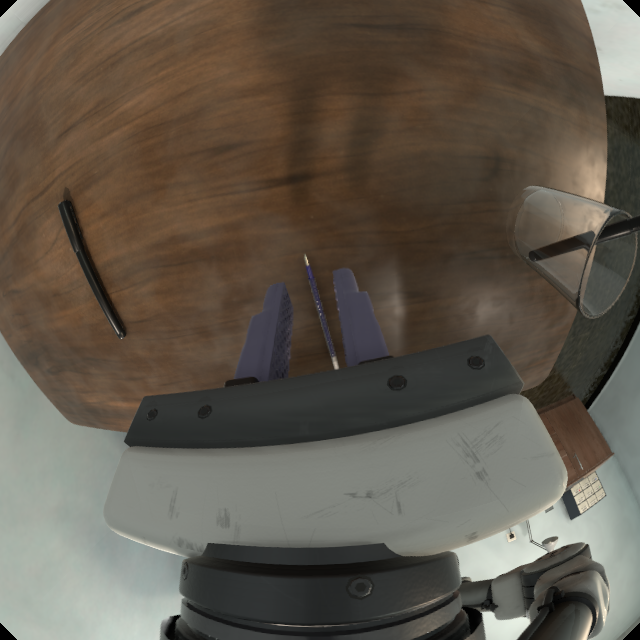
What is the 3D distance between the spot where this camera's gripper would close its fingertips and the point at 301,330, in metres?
0.082

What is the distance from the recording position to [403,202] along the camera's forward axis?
0.168 meters

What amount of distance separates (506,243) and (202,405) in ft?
0.796

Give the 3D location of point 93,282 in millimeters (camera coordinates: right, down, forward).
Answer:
(-211, -35, 182)

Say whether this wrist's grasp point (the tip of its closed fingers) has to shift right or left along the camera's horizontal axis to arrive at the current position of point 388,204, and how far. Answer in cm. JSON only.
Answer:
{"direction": "right", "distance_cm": 5.2}

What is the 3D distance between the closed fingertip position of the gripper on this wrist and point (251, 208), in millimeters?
76

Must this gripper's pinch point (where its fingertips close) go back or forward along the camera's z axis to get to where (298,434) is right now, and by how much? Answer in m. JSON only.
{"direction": "back", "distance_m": 0.098}

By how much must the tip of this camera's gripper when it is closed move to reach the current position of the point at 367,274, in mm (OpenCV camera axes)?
(41, -18, 48)

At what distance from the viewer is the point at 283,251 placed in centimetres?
18.8

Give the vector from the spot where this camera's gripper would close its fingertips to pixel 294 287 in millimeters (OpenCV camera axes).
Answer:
(-16, -9, 54)

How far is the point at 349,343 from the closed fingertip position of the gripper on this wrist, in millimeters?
65

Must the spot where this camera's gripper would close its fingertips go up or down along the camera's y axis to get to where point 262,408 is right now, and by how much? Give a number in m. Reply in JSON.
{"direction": "down", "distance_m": 0.039}

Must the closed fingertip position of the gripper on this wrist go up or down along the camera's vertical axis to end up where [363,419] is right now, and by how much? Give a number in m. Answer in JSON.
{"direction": "down", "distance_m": 0.038}

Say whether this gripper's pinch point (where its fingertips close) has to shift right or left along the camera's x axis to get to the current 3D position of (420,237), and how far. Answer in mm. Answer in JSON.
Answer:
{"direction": "right", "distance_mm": 80}

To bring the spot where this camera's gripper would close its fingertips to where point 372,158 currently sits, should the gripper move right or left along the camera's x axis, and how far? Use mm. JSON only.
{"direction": "right", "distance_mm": 39}

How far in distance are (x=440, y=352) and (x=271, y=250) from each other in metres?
0.153

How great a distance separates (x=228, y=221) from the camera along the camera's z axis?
0.173 meters

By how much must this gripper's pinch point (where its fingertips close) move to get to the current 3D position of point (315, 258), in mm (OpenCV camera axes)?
(1, -29, 40)

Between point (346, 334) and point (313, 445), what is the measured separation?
0.053 metres

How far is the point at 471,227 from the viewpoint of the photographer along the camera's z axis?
6.96 inches
